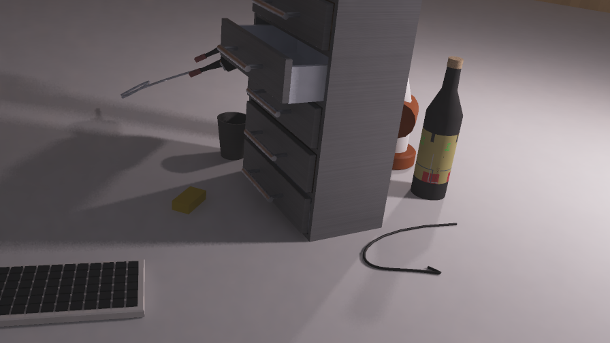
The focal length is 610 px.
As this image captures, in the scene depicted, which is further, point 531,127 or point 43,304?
point 531,127

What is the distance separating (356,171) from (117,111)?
0.780 m

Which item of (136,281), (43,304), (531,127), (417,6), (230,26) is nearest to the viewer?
(43,304)

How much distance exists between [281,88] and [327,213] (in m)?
0.257

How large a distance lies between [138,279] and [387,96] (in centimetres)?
50.6

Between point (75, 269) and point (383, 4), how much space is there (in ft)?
2.080

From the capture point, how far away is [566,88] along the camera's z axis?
2210mm

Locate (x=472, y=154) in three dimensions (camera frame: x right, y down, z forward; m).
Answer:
(0.430, -0.044, 1.556)

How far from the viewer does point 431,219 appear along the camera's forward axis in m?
1.224

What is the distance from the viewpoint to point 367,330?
0.900 m

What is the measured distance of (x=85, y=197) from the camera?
116.9cm

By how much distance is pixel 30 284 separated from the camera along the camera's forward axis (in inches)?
35.17

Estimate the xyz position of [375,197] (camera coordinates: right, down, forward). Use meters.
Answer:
(0.131, 0.048, 1.132)

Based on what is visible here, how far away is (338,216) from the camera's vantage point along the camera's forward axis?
43.67 inches

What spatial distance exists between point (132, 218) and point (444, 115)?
63.8 centimetres

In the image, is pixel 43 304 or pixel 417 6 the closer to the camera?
pixel 43 304

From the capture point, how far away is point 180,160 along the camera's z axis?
1.352 metres

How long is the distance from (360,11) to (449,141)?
41.0 centimetres

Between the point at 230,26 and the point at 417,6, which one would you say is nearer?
the point at 417,6

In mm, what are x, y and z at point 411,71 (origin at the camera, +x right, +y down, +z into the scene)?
(386, -362, 2202)

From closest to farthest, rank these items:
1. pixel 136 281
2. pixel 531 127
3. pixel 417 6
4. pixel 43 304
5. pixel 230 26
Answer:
pixel 43 304, pixel 136 281, pixel 417 6, pixel 230 26, pixel 531 127

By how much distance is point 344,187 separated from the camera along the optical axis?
3.563 ft

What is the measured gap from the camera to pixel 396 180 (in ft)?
4.507
